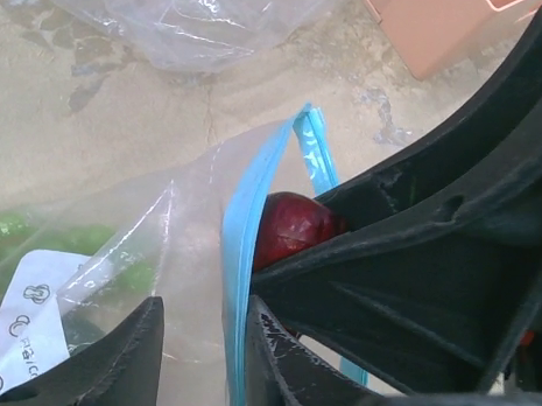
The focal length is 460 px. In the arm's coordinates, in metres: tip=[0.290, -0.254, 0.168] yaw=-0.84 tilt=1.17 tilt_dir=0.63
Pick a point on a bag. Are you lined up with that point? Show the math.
Bag: at (199, 8)
Spot straight below the gripper: (158, 343)
Offset right in the image ≈ 0.009 m
Offset up in the image ≈ 0.194 m
Image right, in the arm's axes = (cos(yaw), sin(yaw)) = (cos(-0.84), sin(-0.84)) = (0.667, -0.745)
Image up, in the arm's axes = (-sin(yaw), cos(yaw)) = (0.745, 0.667)
Move = offset right * image right + offset up * image up = 0.009 * (0.667, -0.745) + 0.194 * (0.745, 0.667) = (0.151, 0.123) m
Goal = tip + move = (0.290, -0.254) + (0.151, 0.123) = (0.441, -0.131) m
Distance to move = sqrt(0.151^2 + 0.123^2) = 0.195 m
Lined up (within 0.02 m)? 0.195 >= 0.02, so no
